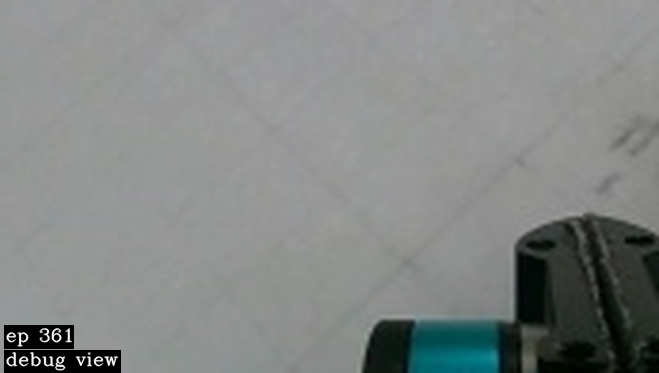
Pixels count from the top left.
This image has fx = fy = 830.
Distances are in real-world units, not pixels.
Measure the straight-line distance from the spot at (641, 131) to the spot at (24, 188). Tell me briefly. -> Around 11.7 centimeters, point to point.
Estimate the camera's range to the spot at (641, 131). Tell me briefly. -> Around 12.4 centimeters.
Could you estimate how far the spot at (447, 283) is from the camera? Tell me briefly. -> 12.6 centimeters.
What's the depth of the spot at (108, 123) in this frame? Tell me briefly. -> Roughly 17.3 centimeters.
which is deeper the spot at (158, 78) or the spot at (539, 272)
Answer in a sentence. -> The spot at (158, 78), it's more distant.
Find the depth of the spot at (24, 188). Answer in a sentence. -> I'd say 17.3 centimeters.
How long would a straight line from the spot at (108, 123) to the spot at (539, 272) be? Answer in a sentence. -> I get 10.8 centimeters.
